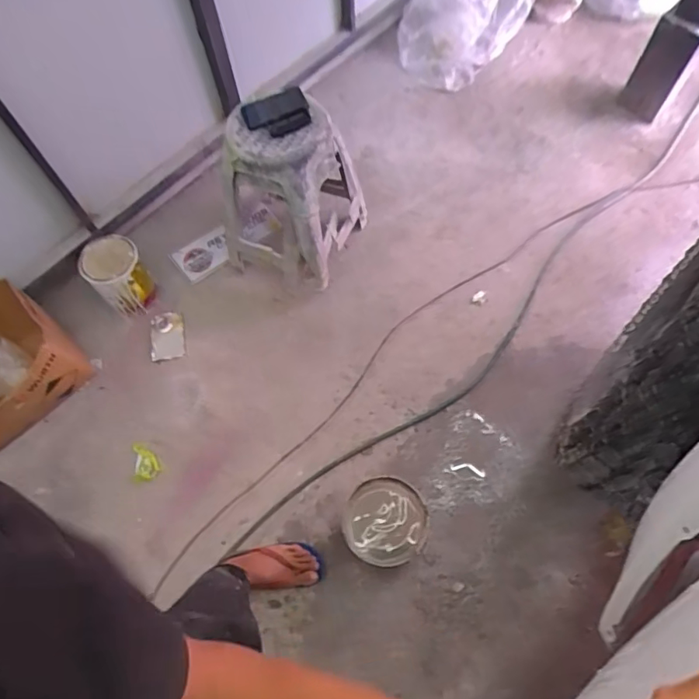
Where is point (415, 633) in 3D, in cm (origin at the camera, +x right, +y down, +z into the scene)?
(16.4, 70.8, 131.3)

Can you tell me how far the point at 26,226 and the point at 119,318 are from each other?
1.299ft

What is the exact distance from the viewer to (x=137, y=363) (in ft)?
5.61

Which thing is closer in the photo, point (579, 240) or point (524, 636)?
point (524, 636)

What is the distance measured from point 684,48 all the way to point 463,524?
1739 mm

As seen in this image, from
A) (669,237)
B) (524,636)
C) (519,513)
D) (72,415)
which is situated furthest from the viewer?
(669,237)

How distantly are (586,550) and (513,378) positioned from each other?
516 mm

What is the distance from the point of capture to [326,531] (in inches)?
55.35

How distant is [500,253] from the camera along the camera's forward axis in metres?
1.80

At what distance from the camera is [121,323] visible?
171.9 cm

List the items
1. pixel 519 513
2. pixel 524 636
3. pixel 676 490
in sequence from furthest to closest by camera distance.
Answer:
pixel 519 513, pixel 524 636, pixel 676 490

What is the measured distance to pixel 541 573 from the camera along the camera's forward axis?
1.36 m

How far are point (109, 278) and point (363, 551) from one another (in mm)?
1076

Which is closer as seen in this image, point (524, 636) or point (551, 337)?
point (524, 636)

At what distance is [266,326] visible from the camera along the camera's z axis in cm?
174.2

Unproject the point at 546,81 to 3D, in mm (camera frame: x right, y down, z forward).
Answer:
(798, -1088, 2134)

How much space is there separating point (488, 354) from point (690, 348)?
2.746 ft

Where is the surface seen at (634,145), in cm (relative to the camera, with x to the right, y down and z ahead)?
(108.5, -77.7, 200.7)

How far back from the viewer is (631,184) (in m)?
1.89

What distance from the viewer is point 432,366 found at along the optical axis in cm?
163.7

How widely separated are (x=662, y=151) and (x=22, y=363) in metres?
2.40

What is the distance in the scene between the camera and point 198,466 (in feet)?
4.99
